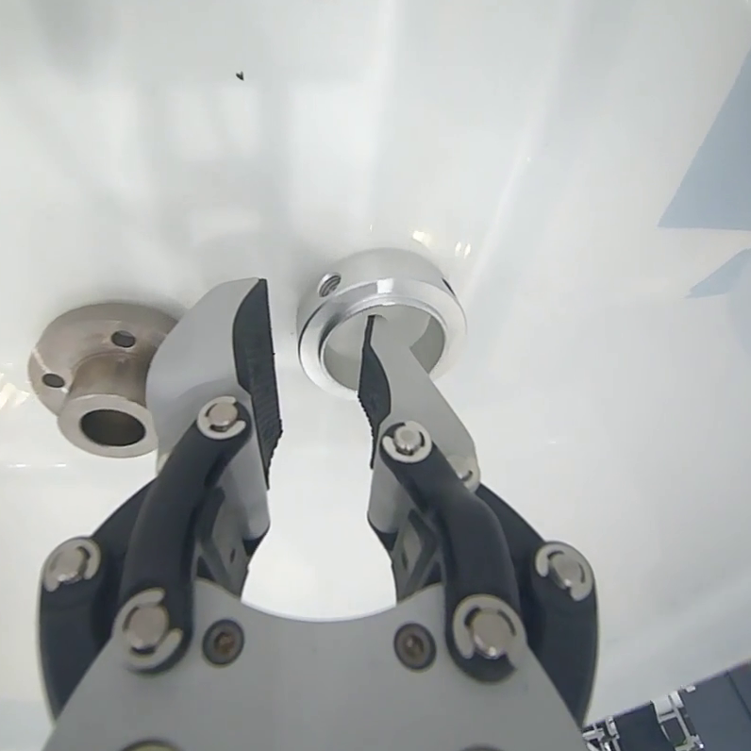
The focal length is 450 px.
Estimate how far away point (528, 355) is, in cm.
16.0
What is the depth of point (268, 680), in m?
0.05
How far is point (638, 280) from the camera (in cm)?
14.3
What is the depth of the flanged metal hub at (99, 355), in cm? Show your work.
Real size ~ 4.5 cm
Opposite edges: (85, 450), (108, 303)
Apparent size = sqrt((108 - 85)**2 + (450 - 303)**2) = 149 px
Distance from the camera = focal length * real size / apparent size = 450 * 4.5 / 149 = 13.6 cm
